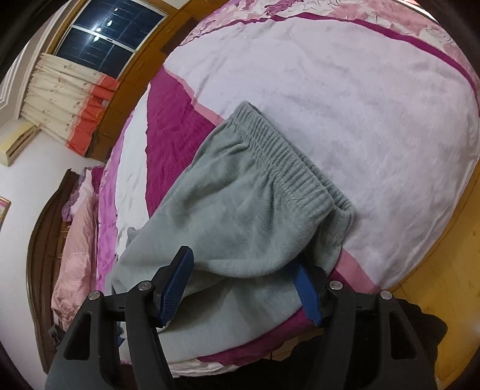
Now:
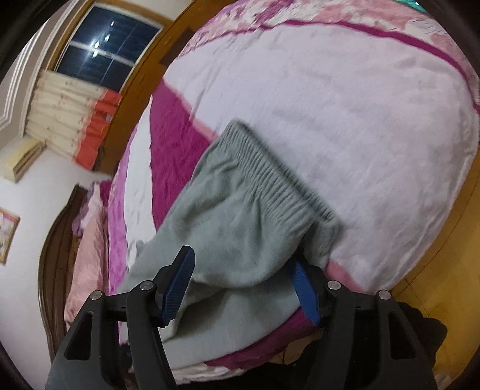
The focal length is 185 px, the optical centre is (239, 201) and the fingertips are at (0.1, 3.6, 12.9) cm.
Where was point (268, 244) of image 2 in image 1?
[283, 230]
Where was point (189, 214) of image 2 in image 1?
[190, 198]
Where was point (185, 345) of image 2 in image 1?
[179, 339]
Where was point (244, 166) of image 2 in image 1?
[255, 148]
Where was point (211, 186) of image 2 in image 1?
[216, 168]
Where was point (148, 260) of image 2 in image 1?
[141, 247]
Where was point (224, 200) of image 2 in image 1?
[230, 183]
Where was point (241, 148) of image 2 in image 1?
[253, 129]
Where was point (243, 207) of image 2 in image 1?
[254, 191]
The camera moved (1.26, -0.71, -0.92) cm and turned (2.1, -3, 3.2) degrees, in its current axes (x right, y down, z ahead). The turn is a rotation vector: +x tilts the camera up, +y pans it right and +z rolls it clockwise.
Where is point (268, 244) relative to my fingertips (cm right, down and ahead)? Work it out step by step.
Match in image 1: (283, 230)
Lens distortion: small
Without the rotation = (283, 230) rotated by (-2.1, 3, -3.2) degrees = (295, 235)
Parallax in x = 295 - 268 = 27 px
Pixels from centre = 295 - 239 = 56 px
Depth = (focal length * move right - pixels from centre * move ahead) / parallax = (185 * 1.26 - 56 * (-0.92)) / 27 = (233.1 - (-51.52)) / 27 = 284.62 / 27 = 10.5 cm
Right of the camera ~ 1.7 cm
Down from the camera ~ 2.6 cm
From the fingertips = (right, down, depth) - fingertips = (1.7, 2.6, 10.5) - (0.1, 3.6, 12.9) = (1.6, -1.0, -2.4) cm
Would the fingertips close on that exact spot? maybe
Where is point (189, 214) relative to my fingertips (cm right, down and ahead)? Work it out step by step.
Match in image 1: (190, 198)
Lens distortion: small
Without the rotation = (190, 198) rotated by (-2.1, 3, -3.2) degrees = (200, 207)
Parallax in x = 200 - 189 = 11 px
Pixels from centre = 200 - 239 = -39 px
Depth = (focal length * move right - pixels from centre * move ahead) / parallax = (185 * 1.26 - (-39) * (-0.92)) / 11 = (233.1 - 35.88) / 11 = 197.22 / 11 = 17.9 cm
Right of the camera ~ -5.0 cm
Down from the camera ~ 1.3 cm
From the fingertips = (right, down, depth) - fingertips = (-5.0, 1.3, 17.9) - (0.1, 3.6, 12.9) = (-5.1, -2.3, 5.0) cm
Would the fingertips close on that exact spot? no
